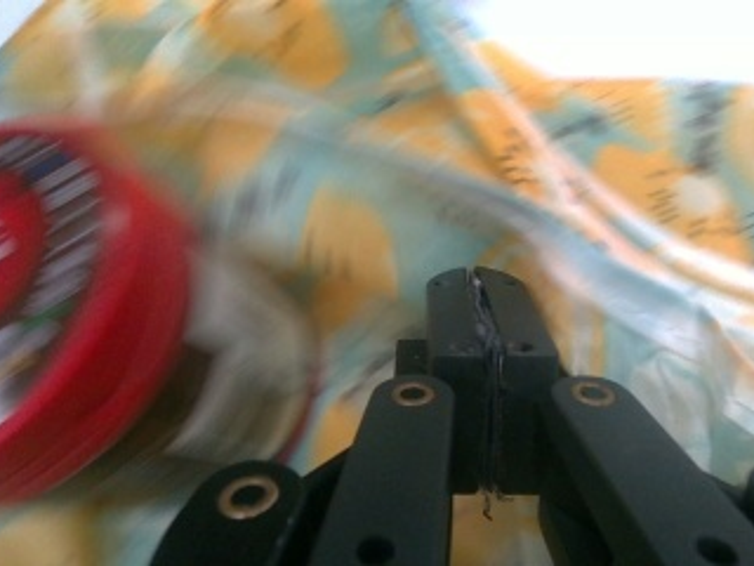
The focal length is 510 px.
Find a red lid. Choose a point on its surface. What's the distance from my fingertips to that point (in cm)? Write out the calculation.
Where the fingertips would meet: pixel (468, 312), depth ≈ 11.2 cm
Red lid: pixel (36, 307), depth ≈ 7.1 cm
Ahead = object depth − fingertip depth = 7.1 − 11.2 = -4.1 cm
Right of the fingertips ≈ -6.4 cm
Down from the fingertips ≈ -0.3 cm
Total distance = √(ahead² + right² + down²) = √((-4.1)² + (-6.4)² + (-0.3)²) = 7.6 cm
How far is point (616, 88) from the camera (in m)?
0.137
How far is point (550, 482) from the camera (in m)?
0.073
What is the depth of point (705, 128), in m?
0.126
